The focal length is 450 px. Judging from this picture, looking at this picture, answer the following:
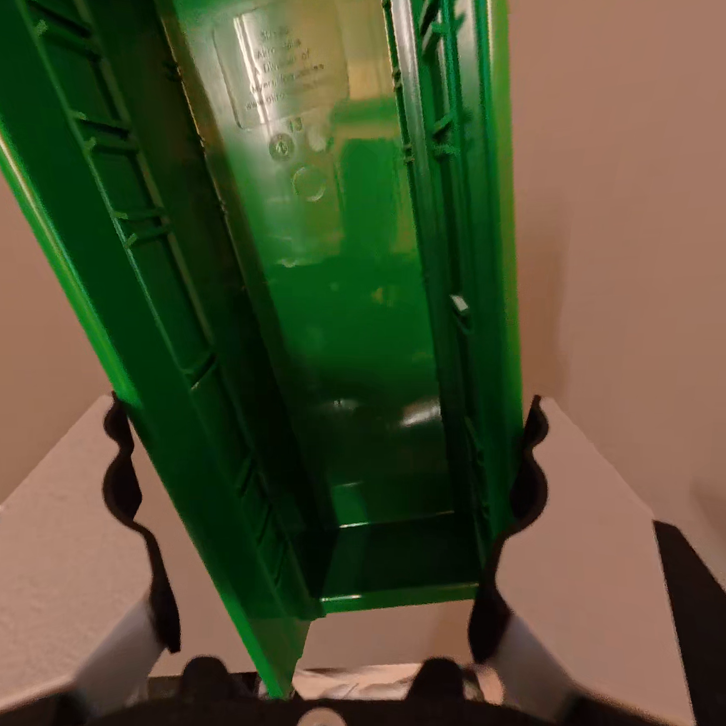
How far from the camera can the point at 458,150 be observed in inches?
4.98

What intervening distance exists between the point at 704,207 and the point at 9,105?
0.950 ft

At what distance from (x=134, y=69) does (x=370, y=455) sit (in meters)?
0.172

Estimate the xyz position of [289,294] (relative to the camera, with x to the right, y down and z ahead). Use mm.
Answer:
(-32, -27, 195)

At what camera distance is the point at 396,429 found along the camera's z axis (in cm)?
21.5

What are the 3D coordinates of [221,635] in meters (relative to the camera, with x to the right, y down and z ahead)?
(-0.137, 0.265, 0.385)

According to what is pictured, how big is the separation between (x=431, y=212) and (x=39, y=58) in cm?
11.7

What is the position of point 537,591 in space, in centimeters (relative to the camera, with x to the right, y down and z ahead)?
(2.7, 3.7, 6.8)

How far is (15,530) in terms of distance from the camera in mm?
72

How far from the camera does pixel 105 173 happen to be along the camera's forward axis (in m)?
0.126

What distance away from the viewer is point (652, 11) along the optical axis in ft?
0.745

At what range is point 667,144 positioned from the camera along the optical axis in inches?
9.61

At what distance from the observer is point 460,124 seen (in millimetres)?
122

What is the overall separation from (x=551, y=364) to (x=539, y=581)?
0.760 feet

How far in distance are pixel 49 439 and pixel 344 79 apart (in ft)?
0.997

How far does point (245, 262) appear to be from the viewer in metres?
0.192

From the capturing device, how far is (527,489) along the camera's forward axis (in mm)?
98
